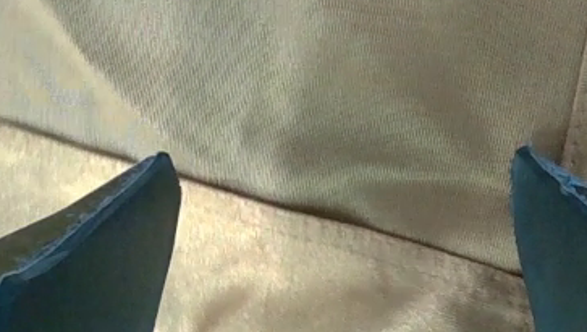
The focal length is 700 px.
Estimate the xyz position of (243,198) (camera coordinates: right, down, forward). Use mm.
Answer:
(-12, 8, 176)

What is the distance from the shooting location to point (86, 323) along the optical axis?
0.104 meters

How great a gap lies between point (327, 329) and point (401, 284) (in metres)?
0.025

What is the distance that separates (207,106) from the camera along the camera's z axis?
175mm

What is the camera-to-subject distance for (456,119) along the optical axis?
0.500 ft

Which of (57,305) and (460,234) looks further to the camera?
(460,234)

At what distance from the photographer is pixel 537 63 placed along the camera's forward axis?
0.465 feet

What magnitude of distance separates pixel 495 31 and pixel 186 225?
0.311 feet

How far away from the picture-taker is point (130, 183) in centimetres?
12.7

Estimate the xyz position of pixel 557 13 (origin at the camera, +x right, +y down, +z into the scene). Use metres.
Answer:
(0.054, -0.031, 0.137)

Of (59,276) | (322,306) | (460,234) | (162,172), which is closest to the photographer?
(59,276)

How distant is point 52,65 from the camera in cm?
18.8

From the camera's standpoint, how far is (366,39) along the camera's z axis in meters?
0.153

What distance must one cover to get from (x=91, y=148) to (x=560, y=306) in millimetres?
126

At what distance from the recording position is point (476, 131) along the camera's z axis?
152mm

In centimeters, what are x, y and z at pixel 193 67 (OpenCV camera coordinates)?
(-2.4, -2.4, 17.2)

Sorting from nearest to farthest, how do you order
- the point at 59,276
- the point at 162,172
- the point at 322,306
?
the point at 59,276
the point at 162,172
the point at 322,306

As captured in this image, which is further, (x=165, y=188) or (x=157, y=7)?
(x=157, y=7)

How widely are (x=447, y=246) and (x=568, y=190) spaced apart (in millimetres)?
51

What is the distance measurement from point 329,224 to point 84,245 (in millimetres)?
81

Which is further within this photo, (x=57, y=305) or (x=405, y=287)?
(x=405, y=287)

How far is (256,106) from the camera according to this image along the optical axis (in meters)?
0.170

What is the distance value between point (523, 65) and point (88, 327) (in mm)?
97
